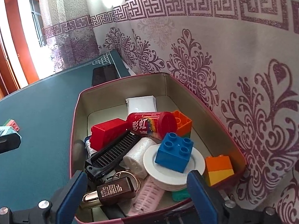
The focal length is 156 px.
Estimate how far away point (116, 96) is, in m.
0.309
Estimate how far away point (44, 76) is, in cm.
239.1
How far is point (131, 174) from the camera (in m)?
0.170
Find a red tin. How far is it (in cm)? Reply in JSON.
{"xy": [72, 135], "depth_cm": 19.0}
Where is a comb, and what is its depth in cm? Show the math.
Position in the image: (112, 154)
Endpoints: (105, 146), (119, 163)
Span in pixels = sqrt((119 - 105)**2 + (163 - 146)**2) = 22 px
Physical span ~ 2.7 cm
Depth = focal length * physical span / span in pixels = 156 * 2.7 / 22 = 19.1 cm
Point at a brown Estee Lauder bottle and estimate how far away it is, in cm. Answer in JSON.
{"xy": [112, 191], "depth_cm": 14.5}
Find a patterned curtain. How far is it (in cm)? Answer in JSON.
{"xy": [253, 85], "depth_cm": 9.2}
